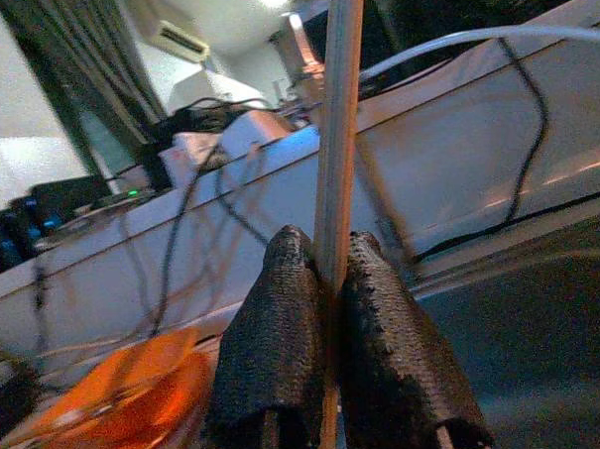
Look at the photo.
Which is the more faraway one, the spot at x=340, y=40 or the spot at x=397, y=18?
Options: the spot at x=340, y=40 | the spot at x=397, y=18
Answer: the spot at x=397, y=18
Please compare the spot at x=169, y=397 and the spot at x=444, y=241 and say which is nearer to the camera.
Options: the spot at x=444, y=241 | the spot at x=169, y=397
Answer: the spot at x=169, y=397
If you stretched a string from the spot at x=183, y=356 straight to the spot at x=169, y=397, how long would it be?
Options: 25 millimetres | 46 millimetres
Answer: 46 millimetres
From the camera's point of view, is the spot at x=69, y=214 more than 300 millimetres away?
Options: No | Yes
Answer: Yes
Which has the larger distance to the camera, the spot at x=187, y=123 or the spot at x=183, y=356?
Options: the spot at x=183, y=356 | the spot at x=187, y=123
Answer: the spot at x=187, y=123
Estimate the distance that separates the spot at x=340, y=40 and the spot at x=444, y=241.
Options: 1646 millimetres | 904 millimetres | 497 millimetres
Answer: 497 millimetres
